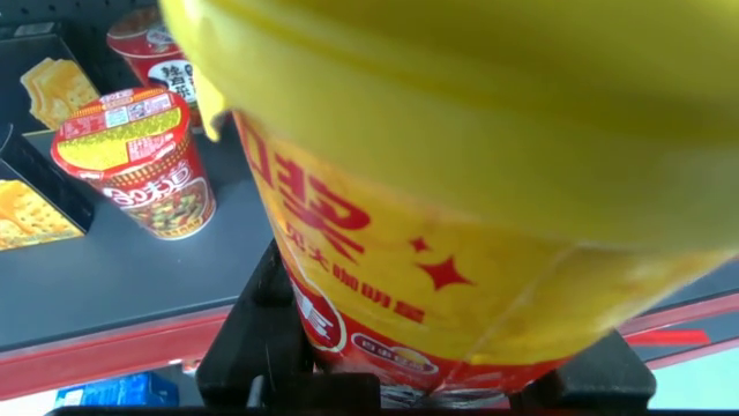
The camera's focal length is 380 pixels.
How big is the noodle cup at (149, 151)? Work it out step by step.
Actual size ≈ 8.9 cm
Edges: (114, 202), (184, 102)
Size in pixels = √((184 - 114)² + (202 - 102)²) = 122 px
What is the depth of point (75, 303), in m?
0.301
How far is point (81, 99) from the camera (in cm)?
39.0
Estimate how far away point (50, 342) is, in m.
0.274
